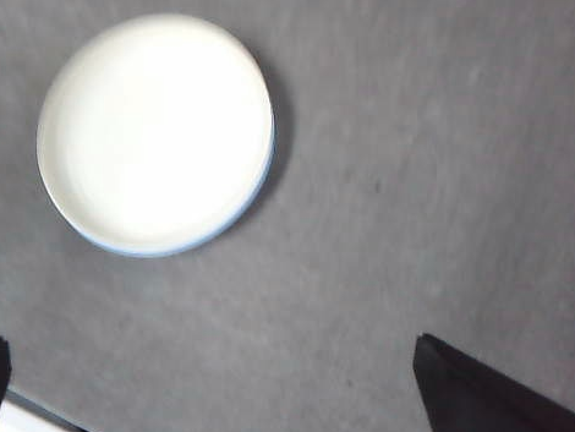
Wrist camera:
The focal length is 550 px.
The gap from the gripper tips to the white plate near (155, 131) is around 38 cm.
